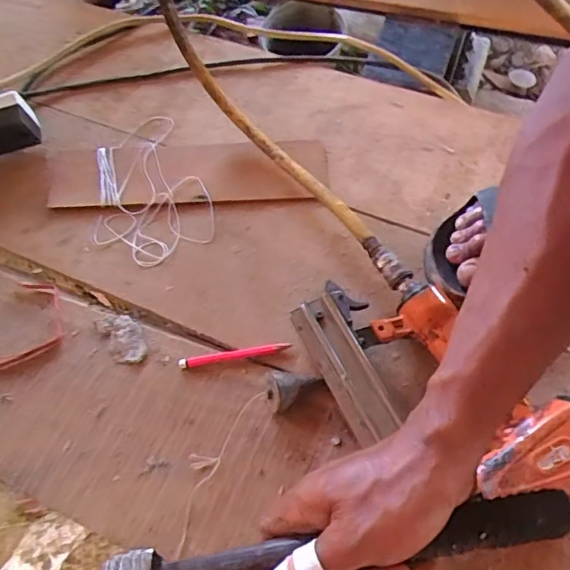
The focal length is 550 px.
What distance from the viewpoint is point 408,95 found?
0.658m

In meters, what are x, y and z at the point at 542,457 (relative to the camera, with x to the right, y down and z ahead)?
(0.187, 0.125, 0.398)

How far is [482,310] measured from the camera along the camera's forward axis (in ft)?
1.018

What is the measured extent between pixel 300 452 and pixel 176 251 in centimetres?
23.8

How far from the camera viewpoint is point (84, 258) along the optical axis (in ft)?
1.848

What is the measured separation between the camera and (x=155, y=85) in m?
0.686

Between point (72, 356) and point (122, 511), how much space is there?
0.498 feet

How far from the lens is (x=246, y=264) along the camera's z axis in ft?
1.820

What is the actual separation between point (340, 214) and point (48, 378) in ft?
1.039

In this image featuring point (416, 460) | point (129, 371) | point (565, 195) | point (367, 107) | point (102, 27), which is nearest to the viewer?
point (565, 195)

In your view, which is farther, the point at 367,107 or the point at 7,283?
the point at 367,107

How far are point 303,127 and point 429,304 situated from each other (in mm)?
286

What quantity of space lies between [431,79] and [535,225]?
1.451ft

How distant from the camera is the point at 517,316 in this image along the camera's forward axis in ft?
0.967

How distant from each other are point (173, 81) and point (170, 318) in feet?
1.086

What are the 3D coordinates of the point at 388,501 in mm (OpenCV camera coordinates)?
(56, 118, 297)

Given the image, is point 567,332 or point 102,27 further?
point 102,27

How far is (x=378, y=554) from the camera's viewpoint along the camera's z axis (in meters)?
0.296

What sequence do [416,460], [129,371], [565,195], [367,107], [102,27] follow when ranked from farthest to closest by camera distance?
[102,27]
[367,107]
[129,371]
[416,460]
[565,195]

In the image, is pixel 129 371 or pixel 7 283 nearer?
pixel 129 371

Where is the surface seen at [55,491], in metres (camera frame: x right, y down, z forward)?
(-0.192, 0.173, 0.458)

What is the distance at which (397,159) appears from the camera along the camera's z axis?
2.018 ft

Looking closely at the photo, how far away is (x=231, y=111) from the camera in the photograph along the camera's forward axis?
60.6cm
